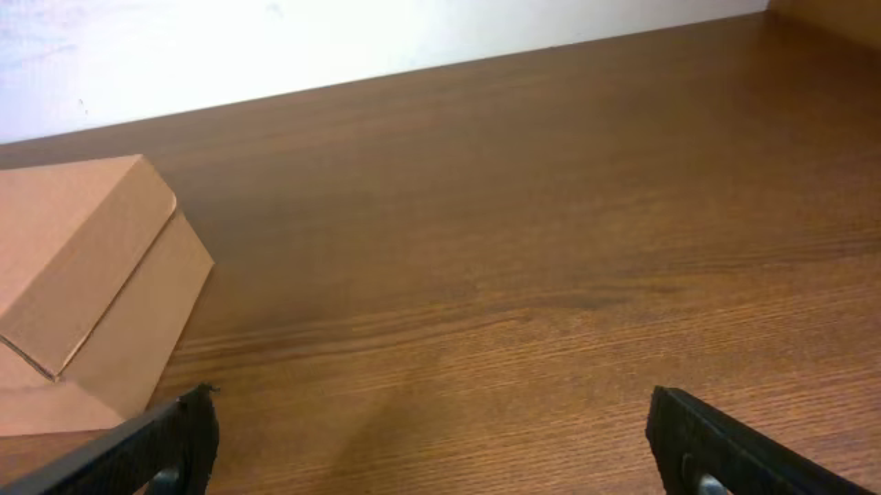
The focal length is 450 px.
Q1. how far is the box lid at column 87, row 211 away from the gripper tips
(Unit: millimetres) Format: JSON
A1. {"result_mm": 242}

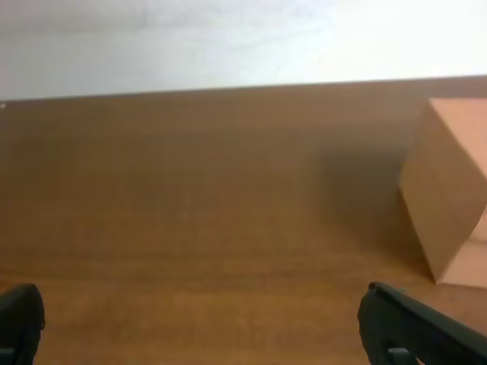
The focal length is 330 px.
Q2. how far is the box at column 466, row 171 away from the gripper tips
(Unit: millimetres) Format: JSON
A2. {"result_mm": 236}

